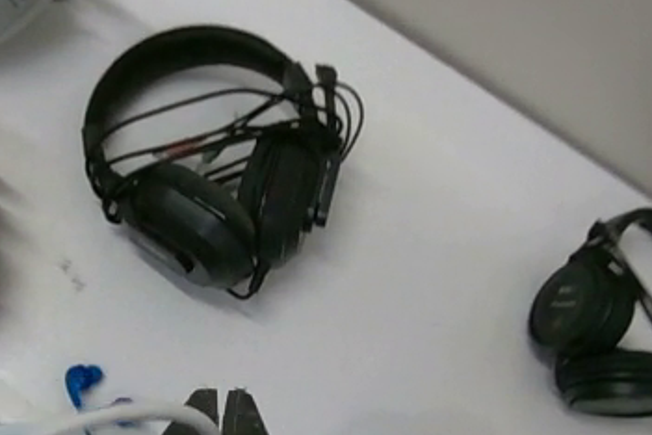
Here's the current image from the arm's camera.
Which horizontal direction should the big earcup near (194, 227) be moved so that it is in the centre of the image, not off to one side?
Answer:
right
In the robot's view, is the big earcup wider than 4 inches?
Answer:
no
